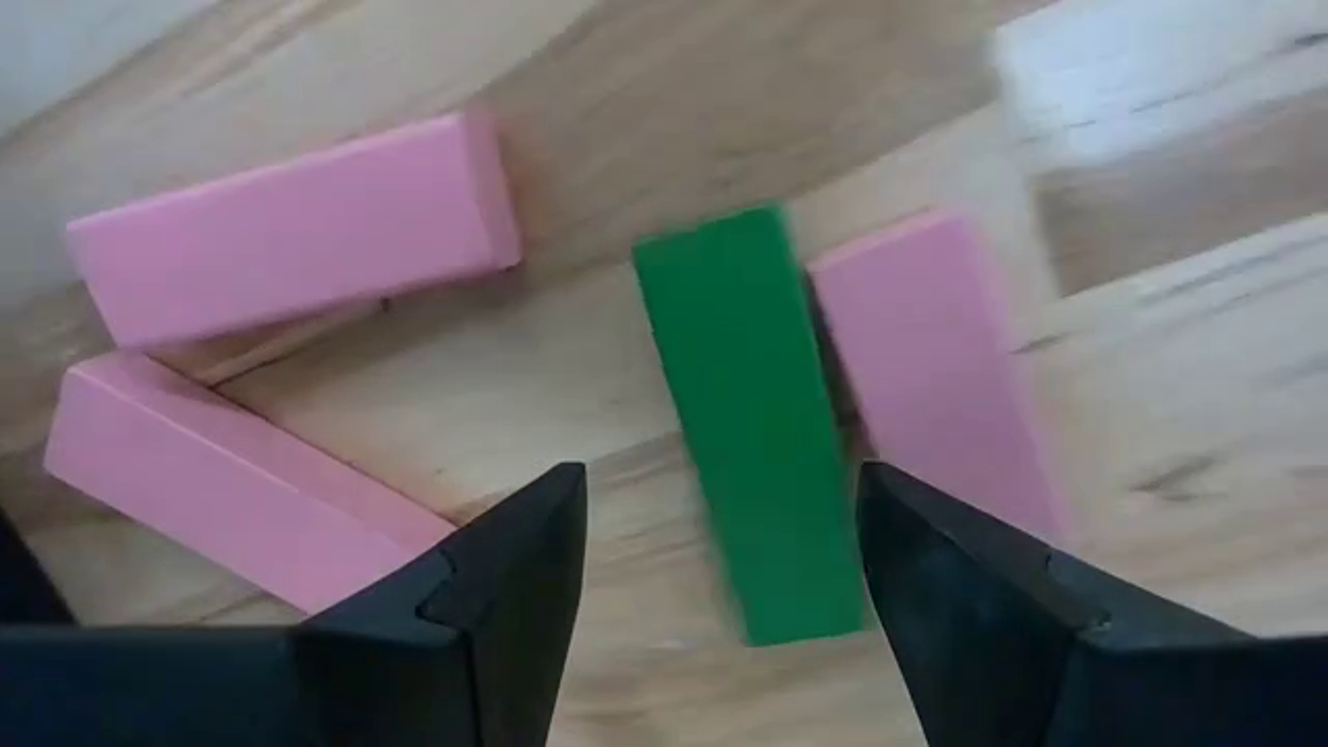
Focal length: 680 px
**How broad is the green block at (716, 270) (centimetres)? Use a full sentence.**
A grasp on the green block at (716, 270) requires a jaw opening of about 2.4 cm.

**Not the pixel distance, the real one: how far is the green block at (716, 270) from the pink block at (173, 455) (centimetres)? Use a full sentence.**
A string stretched from the green block at (716, 270) to the pink block at (173, 455) would measure 11.0 cm.

**What would the green block at (716, 270) measure tip to tip (centimetres)? Use a full sentence.**
In real life, the green block at (716, 270) is about 7.6 cm long.

